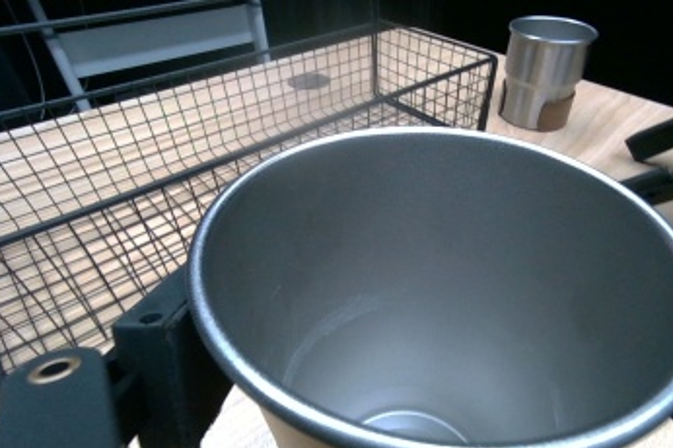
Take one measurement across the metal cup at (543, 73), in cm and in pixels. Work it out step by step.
True size: about 6.5 cm
Edges: (506, 68), (580, 78)
Size in the image = sqrt((580 - 506)^2 + (78 - 68)^2) = 75 px
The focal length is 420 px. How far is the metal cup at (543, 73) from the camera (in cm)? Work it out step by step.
Depth = focal length * true size / size in the image = 420 * 6.5 / 75 = 36.4 cm
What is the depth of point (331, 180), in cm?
9.1
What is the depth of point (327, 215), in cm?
9.4
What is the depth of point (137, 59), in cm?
158.1
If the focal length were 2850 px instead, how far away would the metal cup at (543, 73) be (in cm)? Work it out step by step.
Depth = focal length * true size / size in the image = 2850 * 6.5 / 75 = 247.0 cm
